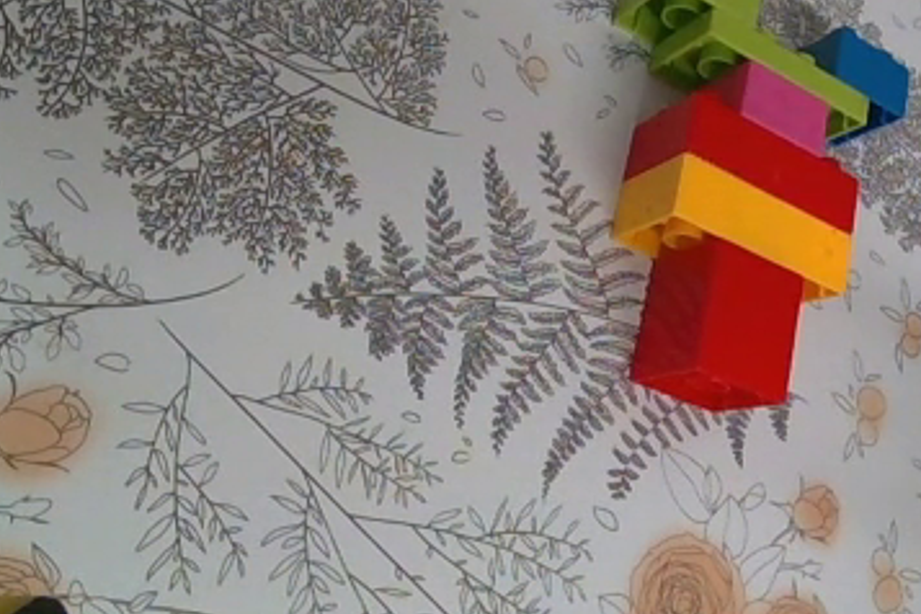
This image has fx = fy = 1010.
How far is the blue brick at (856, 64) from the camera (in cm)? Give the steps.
Actual span ≈ 3.3 cm
Opposite edges: (846, 29), (875, 128)
Apparent span = √((875 - 846)² + (128 - 29)²) = 103 px
Depth = focal length · actual span / apparent span = 1010 · 3.3 / 103 = 32.4 cm
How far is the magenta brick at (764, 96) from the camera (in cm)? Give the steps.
Actual span ≈ 3.4 cm
Opposite edges: (725, 74), (823, 130)
Apparent span = √((823 - 725)² + (130 - 74)²) = 113 px
Depth = focal length · actual span / apparent span = 1010 · 3.4 / 113 = 30.4 cm
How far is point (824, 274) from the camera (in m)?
0.290
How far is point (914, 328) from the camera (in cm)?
35.1
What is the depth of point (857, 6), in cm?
37.1
